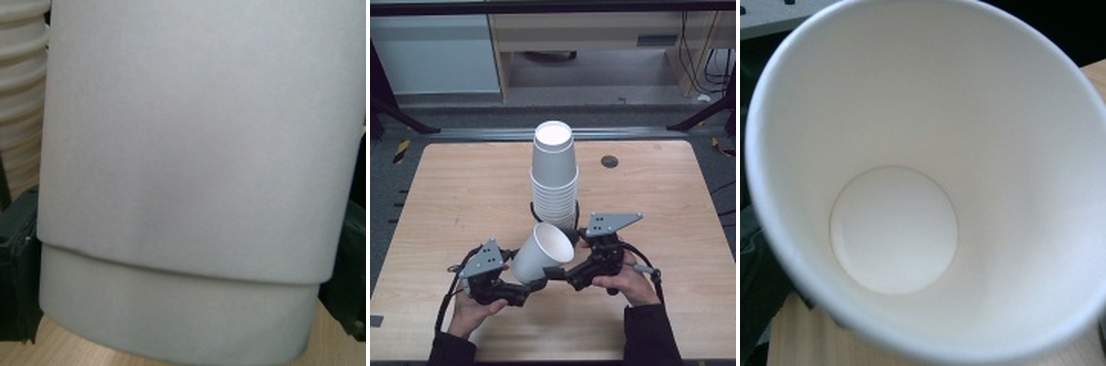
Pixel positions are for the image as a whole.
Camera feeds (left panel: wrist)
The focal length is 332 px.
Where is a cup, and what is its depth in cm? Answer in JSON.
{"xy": [198, 153], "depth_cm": 5.4}
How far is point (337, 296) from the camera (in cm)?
7.7
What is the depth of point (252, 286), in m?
0.058
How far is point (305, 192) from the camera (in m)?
0.057
